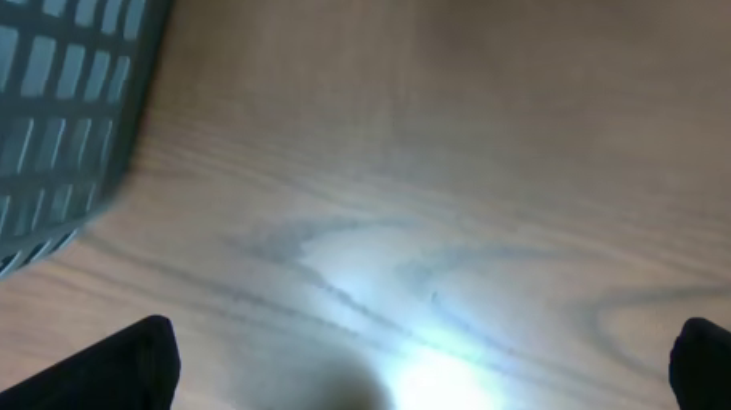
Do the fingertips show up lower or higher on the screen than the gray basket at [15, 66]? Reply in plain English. In the picture, the fingertips appear lower than the gray basket at [15, 66].
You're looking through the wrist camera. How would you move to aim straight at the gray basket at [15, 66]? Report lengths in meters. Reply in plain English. Needs 0.164m left and 0.016m up to point at the gray basket at [15, 66].
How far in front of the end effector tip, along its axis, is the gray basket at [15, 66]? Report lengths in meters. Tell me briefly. Still 0.134m.
